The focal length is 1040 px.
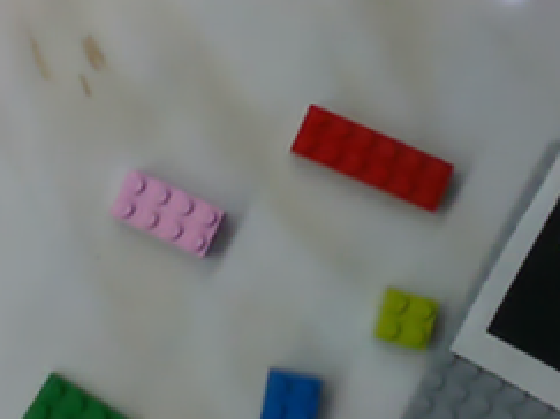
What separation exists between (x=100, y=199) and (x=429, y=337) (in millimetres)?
111

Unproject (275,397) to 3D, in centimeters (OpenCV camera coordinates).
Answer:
(-0.1, 5.7, 31.6)

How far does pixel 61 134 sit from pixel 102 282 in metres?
0.048

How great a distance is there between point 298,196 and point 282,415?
67mm

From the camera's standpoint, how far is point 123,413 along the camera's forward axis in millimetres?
323

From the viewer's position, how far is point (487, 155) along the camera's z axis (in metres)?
0.326

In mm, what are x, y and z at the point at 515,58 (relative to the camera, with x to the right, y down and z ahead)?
(74, -47, 327)

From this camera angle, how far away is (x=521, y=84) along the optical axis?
32.7cm

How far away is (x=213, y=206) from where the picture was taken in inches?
12.46

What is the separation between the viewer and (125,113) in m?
0.326

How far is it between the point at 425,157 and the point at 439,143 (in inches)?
0.47

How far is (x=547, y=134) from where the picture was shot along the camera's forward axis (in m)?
0.326

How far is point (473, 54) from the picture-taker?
32.7 centimetres

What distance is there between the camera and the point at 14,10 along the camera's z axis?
12.87 inches

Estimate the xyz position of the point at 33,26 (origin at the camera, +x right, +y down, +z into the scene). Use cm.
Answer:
(-7.8, -5.8, 32.7)

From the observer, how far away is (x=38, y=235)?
1.065 ft

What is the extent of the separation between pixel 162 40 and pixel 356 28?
0.061m

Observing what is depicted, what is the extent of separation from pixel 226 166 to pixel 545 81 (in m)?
0.103
